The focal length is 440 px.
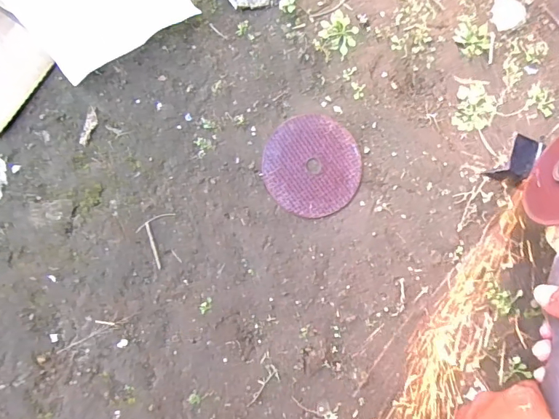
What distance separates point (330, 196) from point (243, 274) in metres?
0.118

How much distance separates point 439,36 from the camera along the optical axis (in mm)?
485

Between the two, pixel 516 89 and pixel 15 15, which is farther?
pixel 516 89

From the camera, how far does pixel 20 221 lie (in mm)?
380

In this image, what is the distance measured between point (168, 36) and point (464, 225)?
1.180 feet

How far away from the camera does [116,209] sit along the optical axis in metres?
0.399

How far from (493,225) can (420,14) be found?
0.793ft

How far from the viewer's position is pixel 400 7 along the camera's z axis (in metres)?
0.477

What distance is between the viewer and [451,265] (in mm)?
473

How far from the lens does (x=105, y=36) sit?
1.311 ft

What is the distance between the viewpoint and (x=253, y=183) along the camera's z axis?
43.4 cm

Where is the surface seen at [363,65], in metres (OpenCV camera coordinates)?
(0.088, -0.151, 0.465)

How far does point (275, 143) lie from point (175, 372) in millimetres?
240

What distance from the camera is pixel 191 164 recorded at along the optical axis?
1.376 ft

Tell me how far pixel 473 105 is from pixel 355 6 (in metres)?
0.169

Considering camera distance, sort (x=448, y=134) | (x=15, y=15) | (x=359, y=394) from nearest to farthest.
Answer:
(x=15, y=15), (x=359, y=394), (x=448, y=134)

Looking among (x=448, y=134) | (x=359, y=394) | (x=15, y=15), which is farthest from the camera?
(x=448, y=134)

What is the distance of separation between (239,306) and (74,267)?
0.157 m

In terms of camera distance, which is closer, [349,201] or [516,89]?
[349,201]

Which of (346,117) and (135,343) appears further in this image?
(346,117)

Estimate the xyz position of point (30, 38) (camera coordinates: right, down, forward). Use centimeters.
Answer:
(-21.8, -15.0, 37.6)

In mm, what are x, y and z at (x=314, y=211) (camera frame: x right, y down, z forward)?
(36, 2, 449)

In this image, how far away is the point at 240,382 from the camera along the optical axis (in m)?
0.424
